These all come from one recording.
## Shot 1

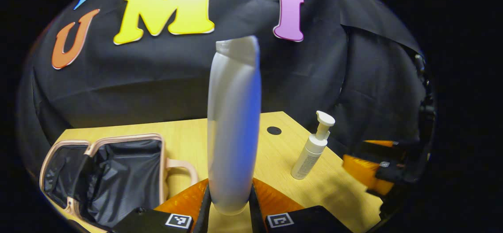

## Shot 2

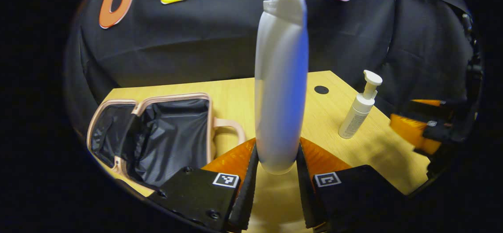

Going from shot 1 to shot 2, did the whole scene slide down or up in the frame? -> up
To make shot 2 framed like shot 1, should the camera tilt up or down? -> up
